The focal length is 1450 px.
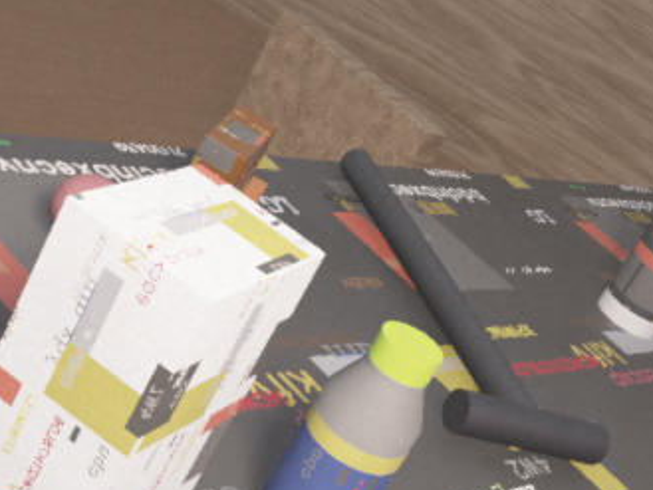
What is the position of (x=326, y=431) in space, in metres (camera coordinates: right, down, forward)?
(0.000, 0.081, 0.630)

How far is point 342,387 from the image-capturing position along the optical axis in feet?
2.065

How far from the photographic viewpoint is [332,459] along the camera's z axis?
0.629m

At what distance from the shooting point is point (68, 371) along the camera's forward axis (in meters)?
0.512

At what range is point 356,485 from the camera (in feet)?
2.076

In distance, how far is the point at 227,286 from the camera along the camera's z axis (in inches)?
19.58

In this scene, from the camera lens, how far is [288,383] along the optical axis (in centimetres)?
79.6

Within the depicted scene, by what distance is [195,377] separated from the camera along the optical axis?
0.518 meters

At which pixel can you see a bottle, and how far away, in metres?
[346, 451], 0.626 metres

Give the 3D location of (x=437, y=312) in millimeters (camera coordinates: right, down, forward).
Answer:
(73, 44, 955)

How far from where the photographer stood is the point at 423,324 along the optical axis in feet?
3.138
